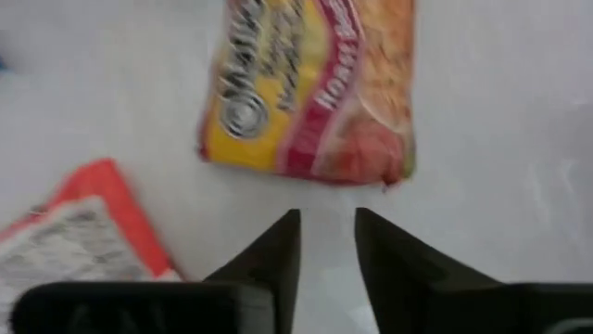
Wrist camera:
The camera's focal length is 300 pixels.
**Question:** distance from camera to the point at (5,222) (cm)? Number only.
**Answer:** 15.8

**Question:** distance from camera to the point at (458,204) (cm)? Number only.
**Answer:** 17.0

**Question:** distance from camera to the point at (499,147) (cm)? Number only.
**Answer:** 17.5

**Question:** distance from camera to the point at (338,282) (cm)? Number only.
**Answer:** 16.2

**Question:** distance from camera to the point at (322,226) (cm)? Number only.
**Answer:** 16.5

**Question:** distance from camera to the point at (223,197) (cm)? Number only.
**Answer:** 16.5

